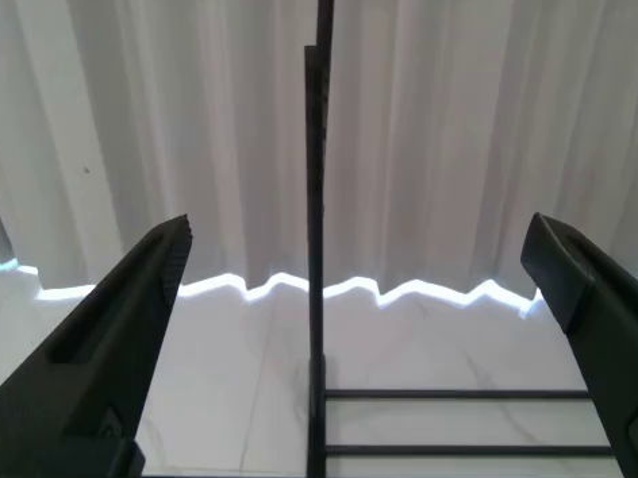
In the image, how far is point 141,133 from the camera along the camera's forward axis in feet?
3.847

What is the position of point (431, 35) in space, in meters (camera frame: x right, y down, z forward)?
(0.265, -0.480, 1.043)

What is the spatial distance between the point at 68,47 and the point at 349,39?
2.202 feet

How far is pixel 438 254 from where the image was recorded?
1336mm

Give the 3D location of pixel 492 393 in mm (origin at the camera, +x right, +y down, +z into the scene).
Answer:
(390, 350, 988)

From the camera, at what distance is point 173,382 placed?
3.328 ft

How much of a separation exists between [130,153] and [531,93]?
3.468ft

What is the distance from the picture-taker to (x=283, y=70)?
1089 millimetres

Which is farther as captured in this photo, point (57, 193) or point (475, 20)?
point (57, 193)

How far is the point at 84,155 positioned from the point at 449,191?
1.001 m

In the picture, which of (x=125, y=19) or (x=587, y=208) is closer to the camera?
(x=125, y=19)

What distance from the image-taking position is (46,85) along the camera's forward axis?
1.096 meters

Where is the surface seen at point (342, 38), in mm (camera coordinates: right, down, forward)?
(54, -473, 1043)

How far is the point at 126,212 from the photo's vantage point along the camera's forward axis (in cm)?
126.3

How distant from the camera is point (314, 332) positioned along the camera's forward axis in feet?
2.558

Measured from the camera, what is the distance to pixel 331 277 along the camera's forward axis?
1333 millimetres

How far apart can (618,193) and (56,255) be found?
1.646 m

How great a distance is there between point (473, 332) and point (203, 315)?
0.727 metres

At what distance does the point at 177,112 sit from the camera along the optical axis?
113.8cm

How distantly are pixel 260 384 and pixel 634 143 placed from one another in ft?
3.801
